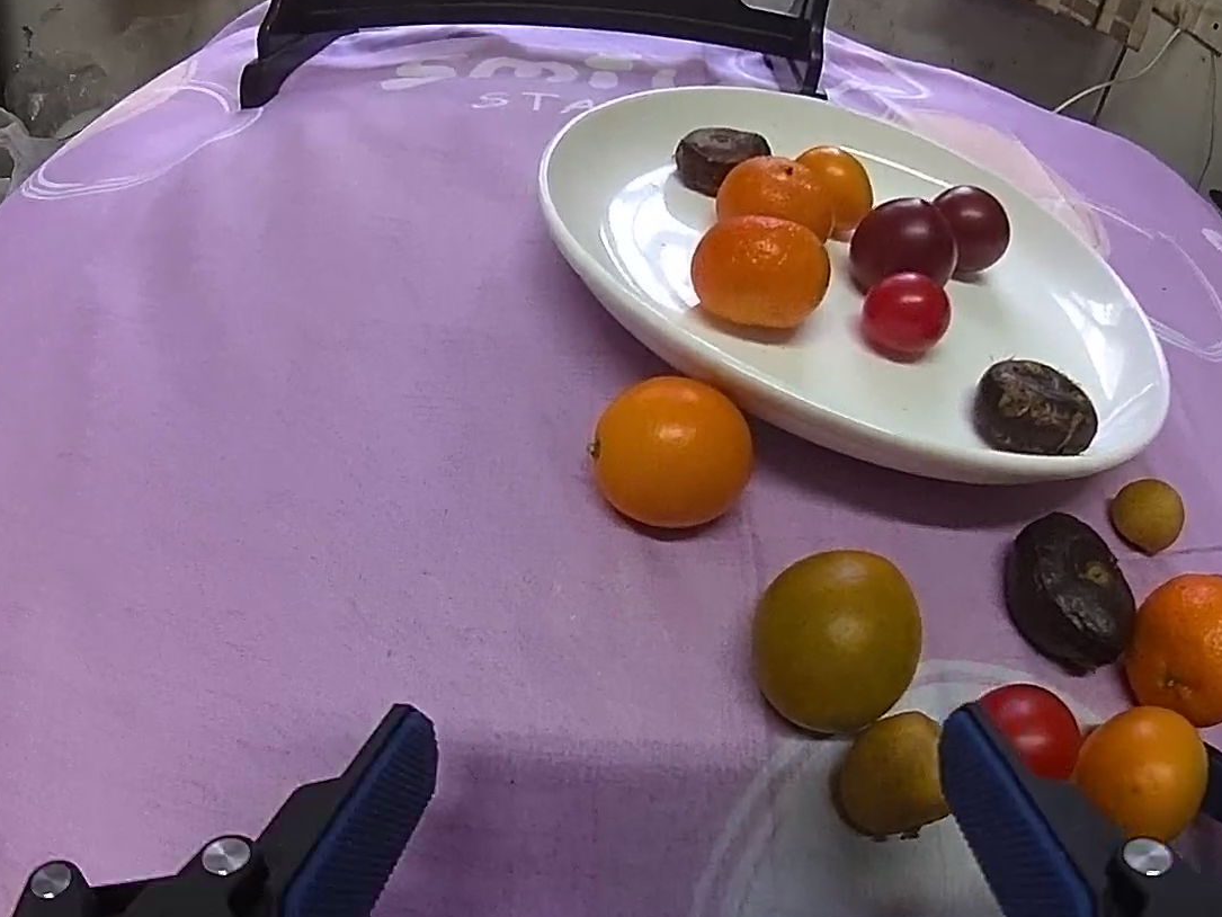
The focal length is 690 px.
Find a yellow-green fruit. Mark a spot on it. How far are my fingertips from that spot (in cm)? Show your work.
Where the fingertips would meet: pixel (684, 709), depth ~ 13.1 cm
Yellow-green fruit: pixel (837, 630), depth ~ 13.5 cm
Forward = object depth - fingertip depth = 13.5 - 13.1 = 0.4 cm
Right of the fingertips ~ 3.0 cm
Down from the fingertips ~ -1.5 cm
Total distance = sqrt(forward**2 + right**2 + down**2) = sqrt(0.4**2 + 3.0**2 + (-1.5)**2) = 3.4 cm
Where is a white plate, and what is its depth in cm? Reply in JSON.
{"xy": [624, 222], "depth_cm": 24.3}
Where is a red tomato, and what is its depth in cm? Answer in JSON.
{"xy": [1031, 715], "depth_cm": 13.9}
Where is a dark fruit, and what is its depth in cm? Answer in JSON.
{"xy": [906, 232], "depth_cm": 22.2}
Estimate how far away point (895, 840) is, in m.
0.141
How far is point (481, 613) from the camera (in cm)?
15.5
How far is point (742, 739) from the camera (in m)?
0.150
